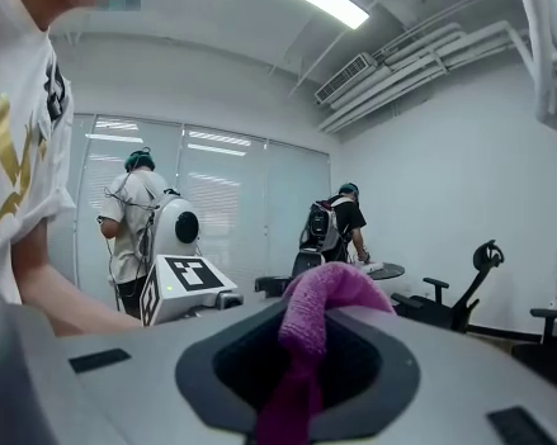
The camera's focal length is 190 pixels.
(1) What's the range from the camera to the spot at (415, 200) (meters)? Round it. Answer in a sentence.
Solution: That's 1.8 m.
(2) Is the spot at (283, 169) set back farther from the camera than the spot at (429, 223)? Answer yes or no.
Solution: yes
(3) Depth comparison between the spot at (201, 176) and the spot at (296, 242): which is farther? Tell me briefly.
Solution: The spot at (296, 242), I'd say.
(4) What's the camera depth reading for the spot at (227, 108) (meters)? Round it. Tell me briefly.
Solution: 2.2 m.
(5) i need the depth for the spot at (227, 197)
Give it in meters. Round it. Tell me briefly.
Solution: Close to 2.3 m.
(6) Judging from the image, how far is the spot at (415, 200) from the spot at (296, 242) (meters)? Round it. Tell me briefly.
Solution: 1.6 m
